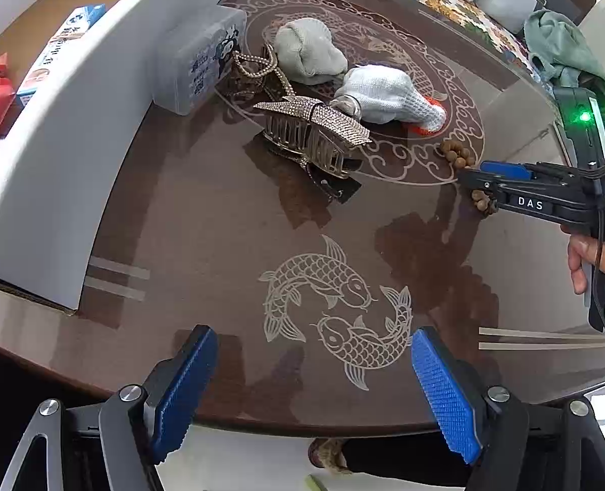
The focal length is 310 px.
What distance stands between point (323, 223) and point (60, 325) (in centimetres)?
19.5

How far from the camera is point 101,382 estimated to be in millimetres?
145

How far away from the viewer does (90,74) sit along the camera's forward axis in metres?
0.109

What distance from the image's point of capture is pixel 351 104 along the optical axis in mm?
228

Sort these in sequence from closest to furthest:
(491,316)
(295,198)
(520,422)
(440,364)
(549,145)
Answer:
(520,422)
(440,364)
(295,198)
(491,316)
(549,145)

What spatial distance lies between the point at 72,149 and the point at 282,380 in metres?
0.176

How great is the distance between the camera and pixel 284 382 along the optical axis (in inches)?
7.00

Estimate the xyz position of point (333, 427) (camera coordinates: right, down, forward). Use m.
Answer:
(0.019, 0.118, 0.176)

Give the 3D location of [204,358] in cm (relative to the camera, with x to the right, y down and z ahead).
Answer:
(-3.6, 4.1, 10.4)

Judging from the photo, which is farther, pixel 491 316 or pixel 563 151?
pixel 563 151

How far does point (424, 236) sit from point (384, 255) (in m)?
0.047

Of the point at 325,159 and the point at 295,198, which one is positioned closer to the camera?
the point at 325,159

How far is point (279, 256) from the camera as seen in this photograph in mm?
204

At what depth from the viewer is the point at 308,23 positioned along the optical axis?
0.808ft

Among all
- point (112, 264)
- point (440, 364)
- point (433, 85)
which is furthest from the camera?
point (433, 85)

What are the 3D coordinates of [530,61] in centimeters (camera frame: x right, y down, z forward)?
(89.0, -73.1, 81.3)

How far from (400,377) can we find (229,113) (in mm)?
241

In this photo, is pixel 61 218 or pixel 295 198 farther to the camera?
pixel 295 198

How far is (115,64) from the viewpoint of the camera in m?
0.129

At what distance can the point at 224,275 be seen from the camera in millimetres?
190

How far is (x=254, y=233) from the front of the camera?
0.204 m

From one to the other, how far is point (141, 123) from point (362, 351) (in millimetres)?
236

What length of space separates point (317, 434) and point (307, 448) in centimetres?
53.7
